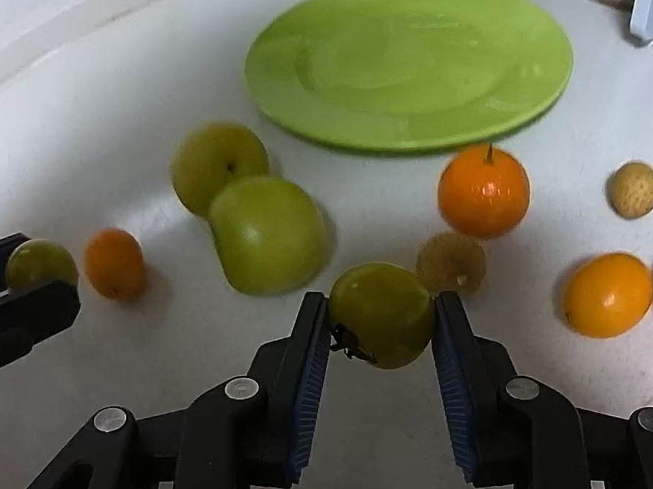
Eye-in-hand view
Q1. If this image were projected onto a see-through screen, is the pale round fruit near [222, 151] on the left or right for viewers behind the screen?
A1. right

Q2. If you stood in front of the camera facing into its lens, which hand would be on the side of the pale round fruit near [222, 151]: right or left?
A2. right

